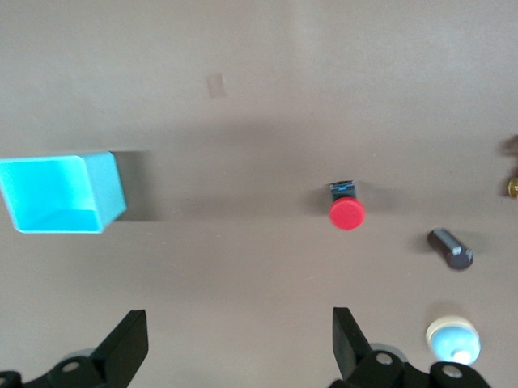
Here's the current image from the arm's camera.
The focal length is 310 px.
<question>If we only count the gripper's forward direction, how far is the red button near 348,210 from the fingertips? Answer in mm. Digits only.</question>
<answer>185</answer>
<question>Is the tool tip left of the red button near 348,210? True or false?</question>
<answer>true</answer>
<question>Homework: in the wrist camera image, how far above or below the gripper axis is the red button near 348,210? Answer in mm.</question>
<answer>up: 32</answer>
